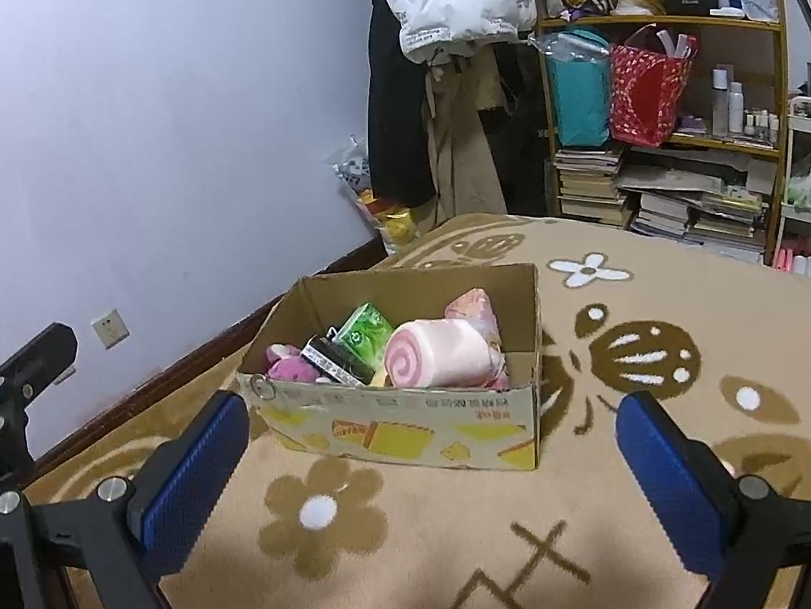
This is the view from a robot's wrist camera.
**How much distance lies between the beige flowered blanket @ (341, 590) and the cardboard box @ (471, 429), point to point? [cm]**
About 16.4 cm.

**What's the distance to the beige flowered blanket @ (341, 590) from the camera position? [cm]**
25.9 cm.

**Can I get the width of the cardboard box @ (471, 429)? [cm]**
The cardboard box @ (471, 429): about 18.1 cm.

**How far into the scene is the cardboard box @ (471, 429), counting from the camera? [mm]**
309 mm from the camera.

